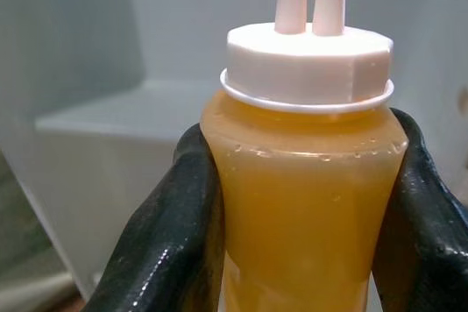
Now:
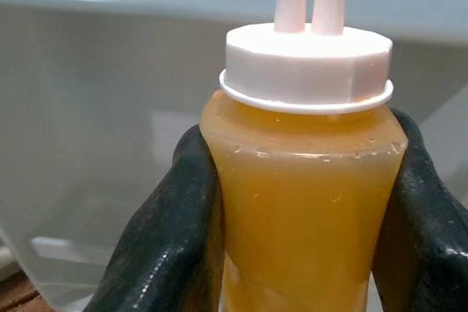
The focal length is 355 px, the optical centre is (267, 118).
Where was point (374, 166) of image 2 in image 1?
on the gripper
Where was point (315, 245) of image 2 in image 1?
moved
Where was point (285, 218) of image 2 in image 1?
moved
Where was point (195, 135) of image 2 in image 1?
on the gripper
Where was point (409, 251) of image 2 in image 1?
on the gripper
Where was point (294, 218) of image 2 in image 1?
moved
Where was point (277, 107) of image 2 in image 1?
moved
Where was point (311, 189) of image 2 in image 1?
moved
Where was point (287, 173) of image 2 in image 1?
moved
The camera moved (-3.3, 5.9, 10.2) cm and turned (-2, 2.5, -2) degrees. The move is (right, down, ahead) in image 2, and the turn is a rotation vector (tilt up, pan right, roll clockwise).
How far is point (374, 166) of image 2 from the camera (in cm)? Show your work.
Match in image 1: it moves with the camera, so can't triangulate
Estimated depth ≈ 6.3 cm
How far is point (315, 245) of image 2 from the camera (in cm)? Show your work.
Match in image 1: it moved, so can't triangulate
Estimated depth ≈ 6.7 cm
